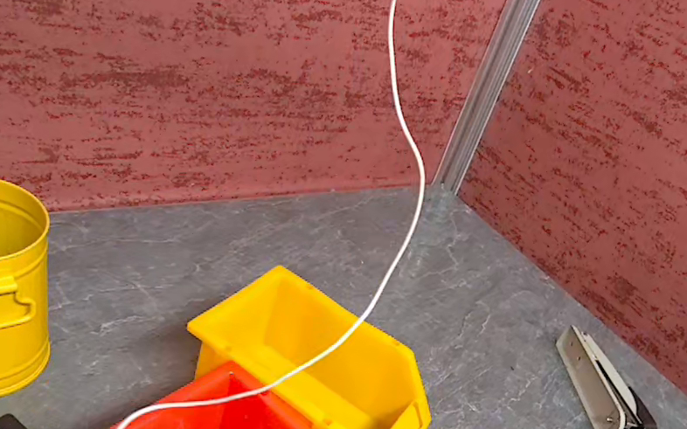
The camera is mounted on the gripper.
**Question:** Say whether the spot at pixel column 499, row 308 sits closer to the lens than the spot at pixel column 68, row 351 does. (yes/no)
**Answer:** no

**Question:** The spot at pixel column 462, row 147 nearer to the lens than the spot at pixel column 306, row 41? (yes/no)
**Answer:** no

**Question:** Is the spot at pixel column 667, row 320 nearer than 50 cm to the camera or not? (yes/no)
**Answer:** no

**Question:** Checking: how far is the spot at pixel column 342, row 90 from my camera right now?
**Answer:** 81.5 cm

